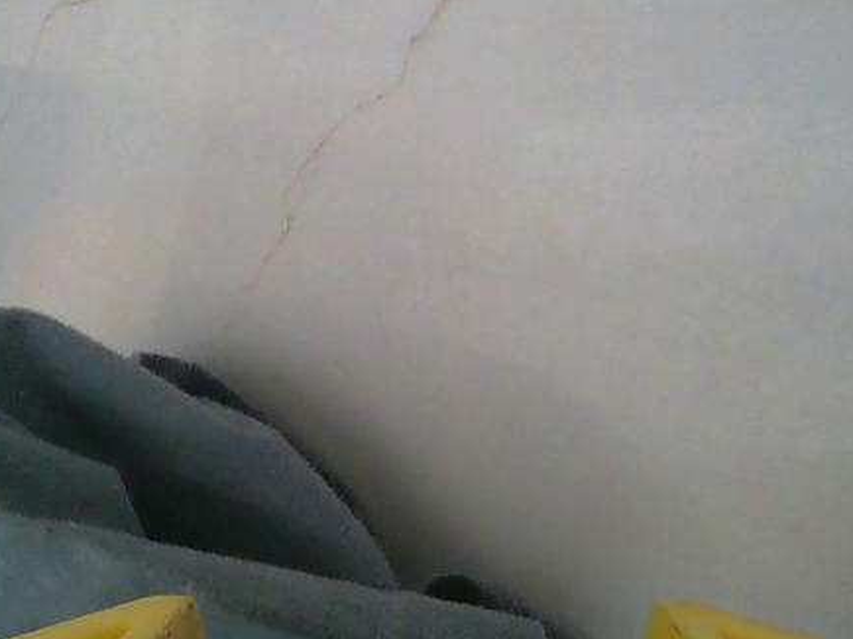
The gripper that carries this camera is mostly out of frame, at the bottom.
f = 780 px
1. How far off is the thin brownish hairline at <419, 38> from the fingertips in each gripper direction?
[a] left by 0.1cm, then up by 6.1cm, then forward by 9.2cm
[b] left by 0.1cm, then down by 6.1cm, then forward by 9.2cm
a
